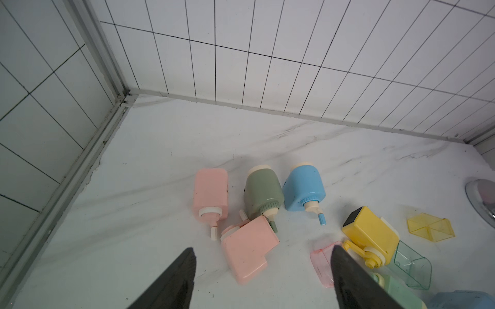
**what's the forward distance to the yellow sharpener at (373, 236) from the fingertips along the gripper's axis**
about 15.2 cm

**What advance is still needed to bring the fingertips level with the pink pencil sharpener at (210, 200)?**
about 13.9 cm

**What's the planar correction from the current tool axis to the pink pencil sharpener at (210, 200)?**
6.7 cm left / 8.4 cm down

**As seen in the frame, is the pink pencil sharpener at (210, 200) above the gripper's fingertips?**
yes

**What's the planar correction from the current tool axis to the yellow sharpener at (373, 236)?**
20.8 cm right / 17.2 cm down

